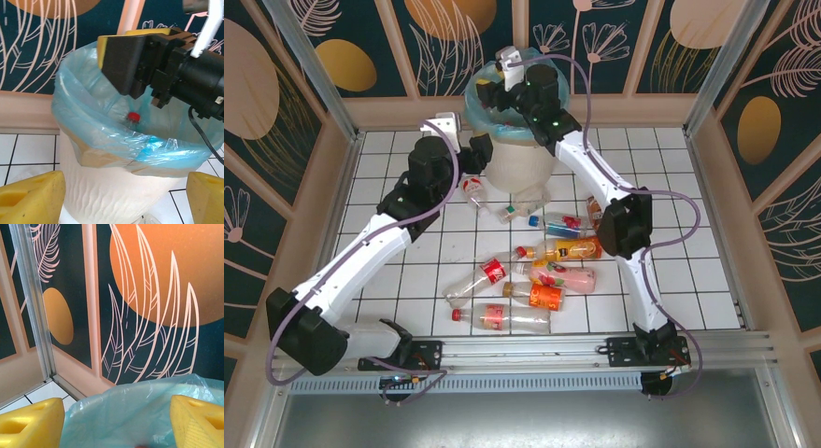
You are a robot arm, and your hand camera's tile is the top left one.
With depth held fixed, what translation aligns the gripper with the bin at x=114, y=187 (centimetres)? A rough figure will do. 1 cm to the left and 12 cm down
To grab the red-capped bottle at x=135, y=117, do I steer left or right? Right
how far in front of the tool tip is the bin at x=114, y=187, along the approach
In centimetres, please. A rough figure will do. 10 cm
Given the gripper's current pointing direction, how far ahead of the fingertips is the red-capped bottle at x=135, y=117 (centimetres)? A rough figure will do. 33 cm
